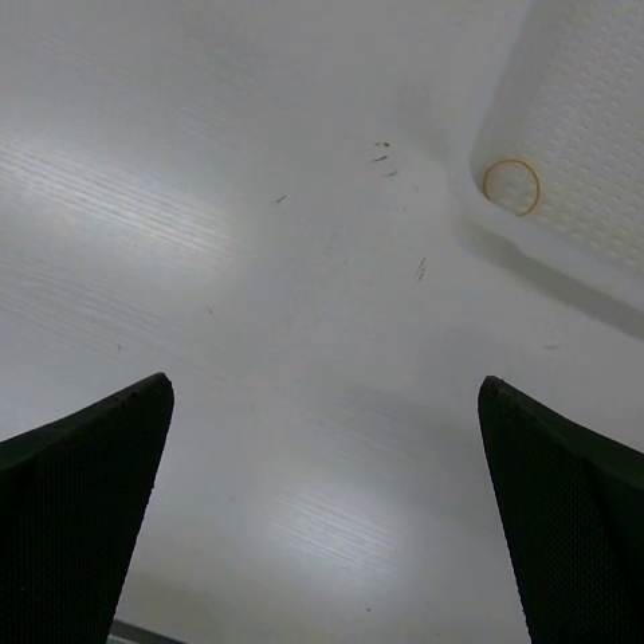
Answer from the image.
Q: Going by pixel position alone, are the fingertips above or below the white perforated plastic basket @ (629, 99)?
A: below
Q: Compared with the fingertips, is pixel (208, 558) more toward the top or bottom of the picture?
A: bottom
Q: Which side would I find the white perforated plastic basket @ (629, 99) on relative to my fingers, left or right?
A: right
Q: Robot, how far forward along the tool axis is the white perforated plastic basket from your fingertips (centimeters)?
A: 30.5
